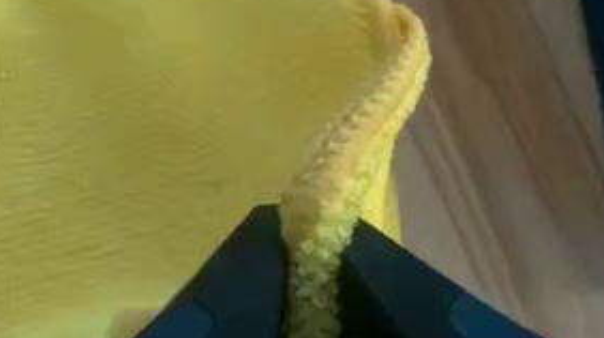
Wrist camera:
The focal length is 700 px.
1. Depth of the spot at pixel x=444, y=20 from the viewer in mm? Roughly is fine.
205 mm, roughly.
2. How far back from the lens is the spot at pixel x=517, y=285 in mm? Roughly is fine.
Estimated at 215 mm.
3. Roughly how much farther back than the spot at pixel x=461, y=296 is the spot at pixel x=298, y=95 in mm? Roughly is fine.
About 80 mm.
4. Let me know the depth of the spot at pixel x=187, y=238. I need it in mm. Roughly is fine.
That's 158 mm.
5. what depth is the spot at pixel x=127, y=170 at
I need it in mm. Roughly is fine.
Around 155 mm.
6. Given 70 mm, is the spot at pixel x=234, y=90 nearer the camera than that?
Nope
